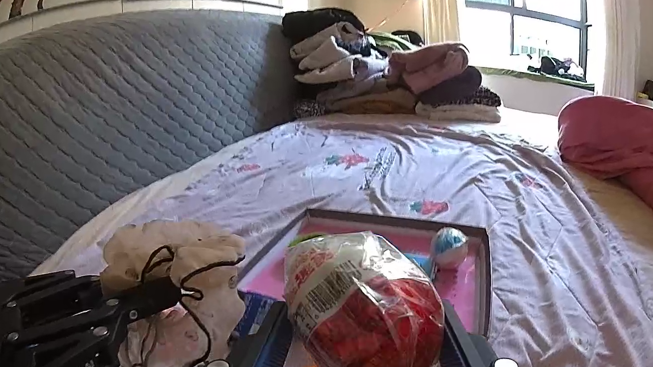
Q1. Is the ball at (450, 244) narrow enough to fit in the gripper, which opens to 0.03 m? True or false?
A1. False.

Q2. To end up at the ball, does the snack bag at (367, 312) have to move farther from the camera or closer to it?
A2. farther

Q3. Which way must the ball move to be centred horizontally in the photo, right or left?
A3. left

